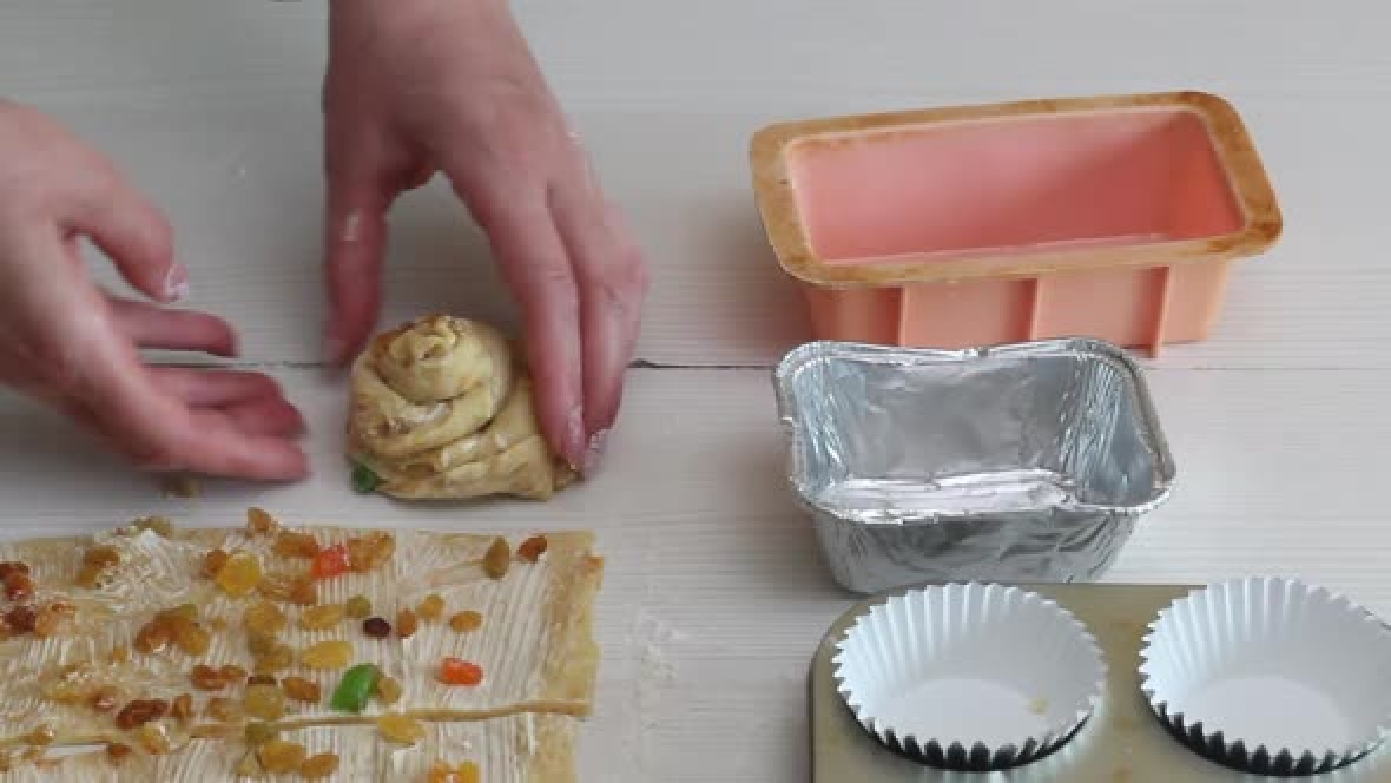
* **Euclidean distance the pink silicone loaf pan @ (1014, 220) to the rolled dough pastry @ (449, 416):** 0.195 m
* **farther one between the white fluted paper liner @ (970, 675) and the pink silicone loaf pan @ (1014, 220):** the pink silicone loaf pan
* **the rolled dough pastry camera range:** 0.712 m
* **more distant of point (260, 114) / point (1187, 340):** point (260, 114)
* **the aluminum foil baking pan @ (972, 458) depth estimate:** 0.734 m
